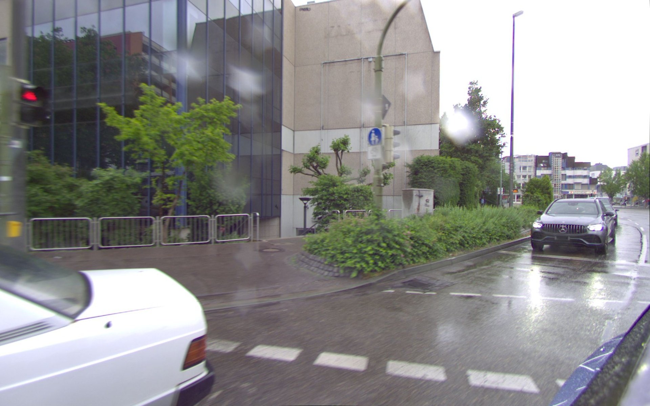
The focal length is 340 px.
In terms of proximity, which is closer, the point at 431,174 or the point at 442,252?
the point at 442,252

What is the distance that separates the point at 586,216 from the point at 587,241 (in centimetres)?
83

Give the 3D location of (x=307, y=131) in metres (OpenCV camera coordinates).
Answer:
(-0.99, -4.85, 24.94)

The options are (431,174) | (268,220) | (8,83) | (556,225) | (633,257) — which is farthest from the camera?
(268,220)

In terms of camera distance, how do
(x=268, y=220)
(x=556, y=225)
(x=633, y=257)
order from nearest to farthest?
(x=633, y=257) → (x=556, y=225) → (x=268, y=220)

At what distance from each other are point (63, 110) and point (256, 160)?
12.7 m

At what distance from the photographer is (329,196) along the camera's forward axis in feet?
46.7

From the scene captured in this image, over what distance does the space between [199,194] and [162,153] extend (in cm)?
206

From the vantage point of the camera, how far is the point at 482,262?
10.3 meters

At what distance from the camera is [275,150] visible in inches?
1012

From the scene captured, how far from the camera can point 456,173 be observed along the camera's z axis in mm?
20698

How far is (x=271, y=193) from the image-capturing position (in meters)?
21.7

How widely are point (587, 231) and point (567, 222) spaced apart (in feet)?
1.71

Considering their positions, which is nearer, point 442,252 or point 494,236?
point 442,252

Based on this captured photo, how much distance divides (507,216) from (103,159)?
687 inches

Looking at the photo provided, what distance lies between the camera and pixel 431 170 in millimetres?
19082

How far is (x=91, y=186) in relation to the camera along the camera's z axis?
30.0 feet

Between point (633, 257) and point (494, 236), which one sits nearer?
point (633, 257)

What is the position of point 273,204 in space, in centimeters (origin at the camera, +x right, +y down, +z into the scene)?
(-363, 38, 2579)

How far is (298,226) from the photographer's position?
2516 cm

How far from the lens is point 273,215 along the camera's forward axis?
72.0 feet

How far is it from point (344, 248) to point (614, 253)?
338 inches

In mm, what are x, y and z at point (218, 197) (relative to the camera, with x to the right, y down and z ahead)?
(-3196, -49, 10503)
